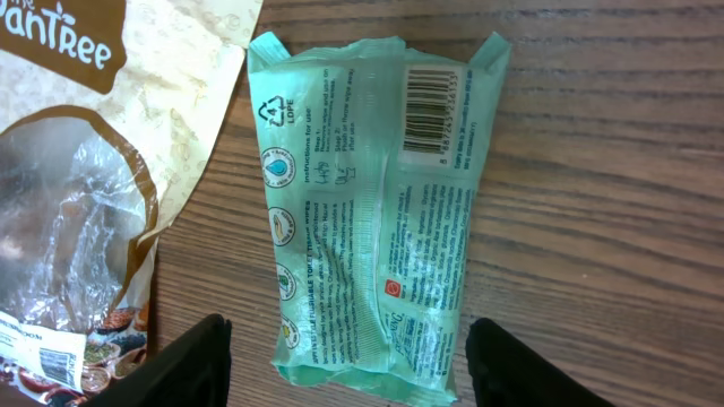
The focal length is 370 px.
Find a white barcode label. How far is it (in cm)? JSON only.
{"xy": [431, 100], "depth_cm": 10.6}
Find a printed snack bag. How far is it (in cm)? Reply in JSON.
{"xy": [119, 67], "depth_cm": 14.0}
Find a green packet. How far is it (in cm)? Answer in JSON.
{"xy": [376, 111], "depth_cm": 10.8}
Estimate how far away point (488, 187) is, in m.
0.130
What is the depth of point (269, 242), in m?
0.158
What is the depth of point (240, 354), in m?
0.181
